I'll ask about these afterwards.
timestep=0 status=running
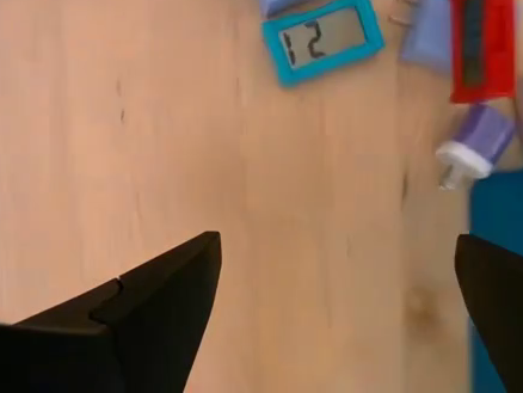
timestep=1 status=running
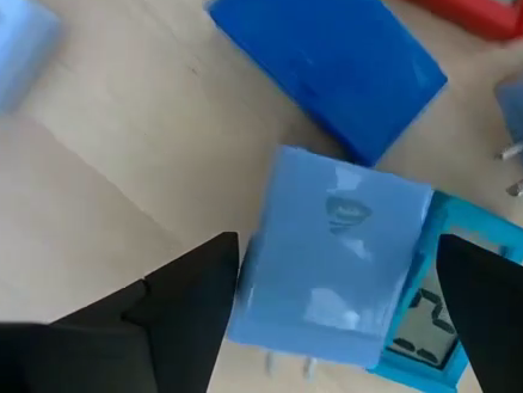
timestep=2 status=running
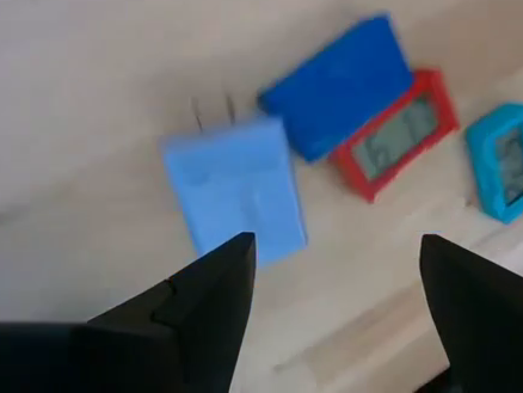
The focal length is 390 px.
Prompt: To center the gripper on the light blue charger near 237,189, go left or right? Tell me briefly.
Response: Looks like left.

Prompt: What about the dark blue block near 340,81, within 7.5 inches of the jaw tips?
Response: yep

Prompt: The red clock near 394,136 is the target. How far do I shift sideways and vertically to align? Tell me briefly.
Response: That's 1.4 inches to the right and 0.5 inches up.

